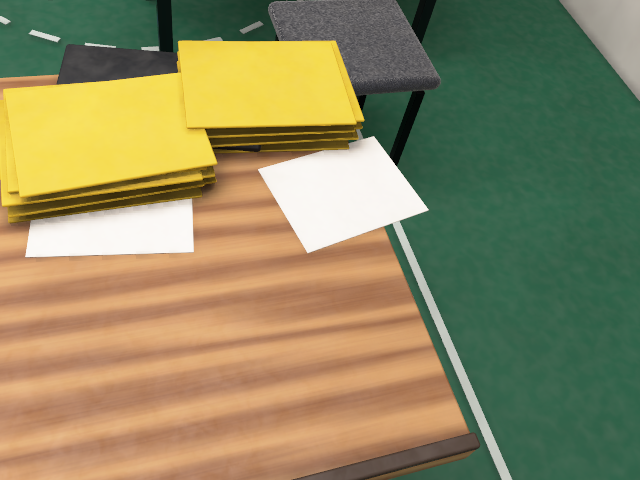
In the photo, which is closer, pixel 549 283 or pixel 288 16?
pixel 288 16

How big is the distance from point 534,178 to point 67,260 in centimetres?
192.4

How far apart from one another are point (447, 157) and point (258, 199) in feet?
4.656

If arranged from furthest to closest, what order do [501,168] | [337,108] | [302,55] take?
[501,168] → [302,55] → [337,108]

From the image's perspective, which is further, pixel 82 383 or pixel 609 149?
pixel 609 149

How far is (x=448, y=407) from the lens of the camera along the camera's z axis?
3.287 ft

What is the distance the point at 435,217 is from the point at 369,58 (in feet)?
2.151

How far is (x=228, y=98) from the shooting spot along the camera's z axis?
4.022ft

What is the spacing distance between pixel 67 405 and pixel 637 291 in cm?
198.6

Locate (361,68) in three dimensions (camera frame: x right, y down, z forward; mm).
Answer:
(126, -519, 1852)

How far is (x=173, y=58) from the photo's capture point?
1.356 metres

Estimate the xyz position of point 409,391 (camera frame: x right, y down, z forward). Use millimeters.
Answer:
(147, 249, 1007)

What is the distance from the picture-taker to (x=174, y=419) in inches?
36.26

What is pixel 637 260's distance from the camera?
2.280 metres

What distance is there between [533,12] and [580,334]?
1875 mm

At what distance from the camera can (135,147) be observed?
1124 millimetres

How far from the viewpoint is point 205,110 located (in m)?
1.196

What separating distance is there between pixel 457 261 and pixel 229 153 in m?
1.145

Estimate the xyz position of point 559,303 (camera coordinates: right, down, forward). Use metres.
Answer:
(0.825, 0.219, 2.108)

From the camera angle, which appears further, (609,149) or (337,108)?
(609,149)

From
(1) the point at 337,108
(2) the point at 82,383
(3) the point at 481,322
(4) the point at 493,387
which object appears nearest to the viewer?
(2) the point at 82,383

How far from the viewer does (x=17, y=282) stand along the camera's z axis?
1010 mm

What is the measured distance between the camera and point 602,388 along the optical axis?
6.369ft
